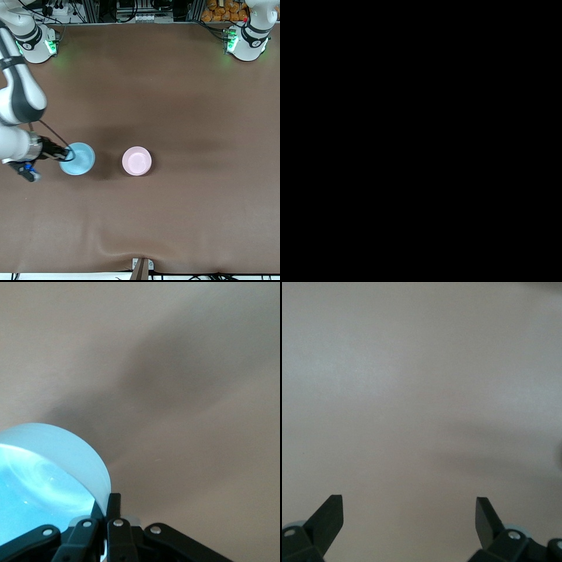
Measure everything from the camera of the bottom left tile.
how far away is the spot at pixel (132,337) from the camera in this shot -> ~24.7 cm.
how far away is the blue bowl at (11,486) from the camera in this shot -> ~18.0 cm.
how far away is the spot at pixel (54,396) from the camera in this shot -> ~27.2 cm.
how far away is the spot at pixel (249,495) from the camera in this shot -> ~31.6 cm.
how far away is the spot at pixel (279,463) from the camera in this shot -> ~29.5 cm.
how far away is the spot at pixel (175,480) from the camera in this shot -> ~31.3 cm.
